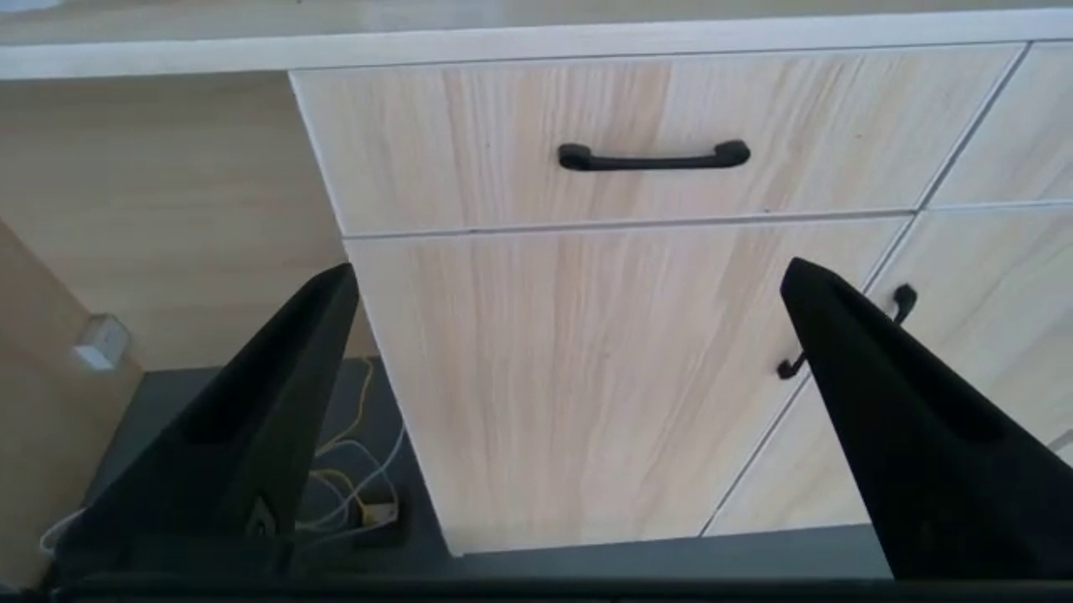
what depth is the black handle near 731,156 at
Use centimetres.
38.3

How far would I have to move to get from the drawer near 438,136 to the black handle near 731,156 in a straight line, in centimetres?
20.1

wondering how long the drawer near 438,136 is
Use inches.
18.3

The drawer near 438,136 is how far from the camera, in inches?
13.9

